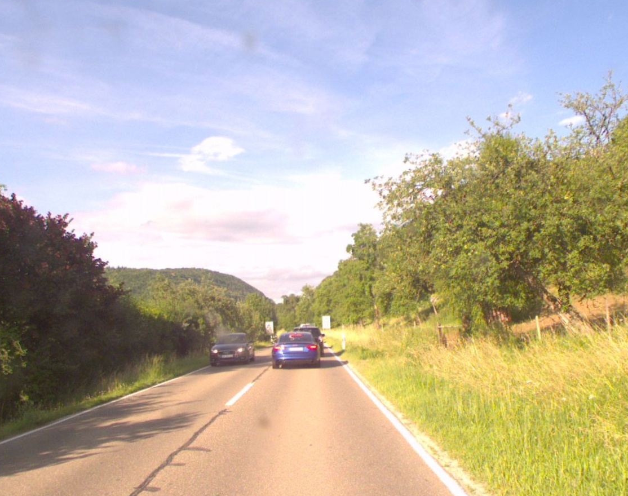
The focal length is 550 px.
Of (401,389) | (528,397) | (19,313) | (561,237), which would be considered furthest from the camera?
(19,313)

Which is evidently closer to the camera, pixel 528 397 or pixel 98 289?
pixel 528 397

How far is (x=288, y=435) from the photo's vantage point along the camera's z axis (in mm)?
7317

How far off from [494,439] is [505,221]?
794 centimetres

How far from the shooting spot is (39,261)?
749 inches

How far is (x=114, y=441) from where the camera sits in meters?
7.39

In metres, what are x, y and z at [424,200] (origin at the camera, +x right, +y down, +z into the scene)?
(2.93, -1.18, 14.84)

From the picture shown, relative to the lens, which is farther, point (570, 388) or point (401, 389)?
point (401, 389)

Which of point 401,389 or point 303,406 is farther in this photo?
point 401,389

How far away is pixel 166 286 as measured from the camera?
44.8 metres

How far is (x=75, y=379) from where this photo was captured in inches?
807

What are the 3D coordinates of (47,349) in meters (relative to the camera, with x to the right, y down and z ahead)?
(-8.94, 3.38, 17.95)

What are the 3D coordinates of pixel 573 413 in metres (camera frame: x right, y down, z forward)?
(3.11, 1.97, 6.36)

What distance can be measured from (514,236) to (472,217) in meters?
1.11

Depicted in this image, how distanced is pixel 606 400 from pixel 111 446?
6.39 m

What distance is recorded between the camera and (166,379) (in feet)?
57.7

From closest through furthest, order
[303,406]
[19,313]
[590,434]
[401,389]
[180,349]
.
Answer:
[590,434], [303,406], [401,389], [19,313], [180,349]

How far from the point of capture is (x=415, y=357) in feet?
54.6

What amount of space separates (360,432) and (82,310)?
1684cm

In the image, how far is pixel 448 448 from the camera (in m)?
6.38

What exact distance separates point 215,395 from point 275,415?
3614 mm

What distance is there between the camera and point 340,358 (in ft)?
85.1

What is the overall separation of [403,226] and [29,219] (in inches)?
486
